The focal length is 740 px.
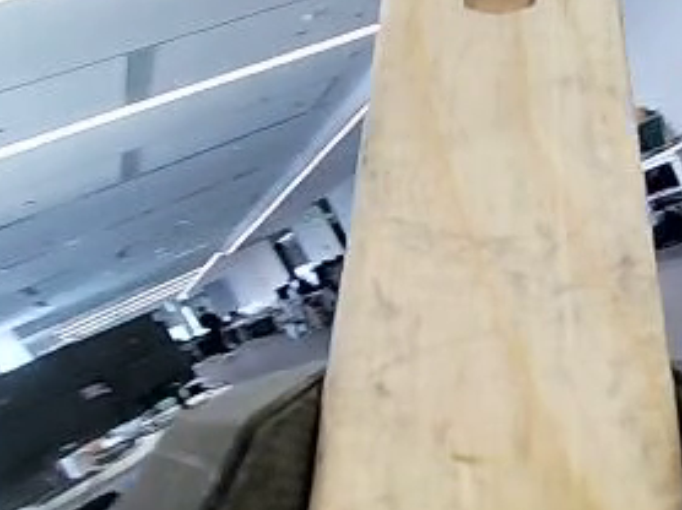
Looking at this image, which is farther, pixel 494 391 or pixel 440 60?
pixel 440 60

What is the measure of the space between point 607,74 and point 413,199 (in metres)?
0.033

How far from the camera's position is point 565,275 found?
3.32 inches

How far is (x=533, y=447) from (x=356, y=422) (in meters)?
0.019

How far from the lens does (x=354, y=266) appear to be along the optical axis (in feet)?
0.298

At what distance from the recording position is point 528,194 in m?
0.092

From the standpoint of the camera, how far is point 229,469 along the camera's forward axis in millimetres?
68

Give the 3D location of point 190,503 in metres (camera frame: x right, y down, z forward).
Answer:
(-0.012, 0.021, 0.064)

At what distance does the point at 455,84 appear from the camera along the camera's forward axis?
10.2 cm

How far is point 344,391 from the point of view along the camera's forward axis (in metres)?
0.082

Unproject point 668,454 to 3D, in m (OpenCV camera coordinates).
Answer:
(0.033, 0.020, 0.070)

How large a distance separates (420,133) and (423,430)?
0.133ft

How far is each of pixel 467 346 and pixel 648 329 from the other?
0.068 feet

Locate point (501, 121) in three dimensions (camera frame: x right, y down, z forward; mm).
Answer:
(21, -18, 98)

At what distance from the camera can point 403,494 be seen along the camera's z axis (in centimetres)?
7.3

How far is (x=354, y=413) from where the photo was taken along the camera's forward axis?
0.080m

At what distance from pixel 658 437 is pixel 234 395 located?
0.147 feet

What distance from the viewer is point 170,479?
0.224 ft

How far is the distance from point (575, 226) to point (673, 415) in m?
0.026
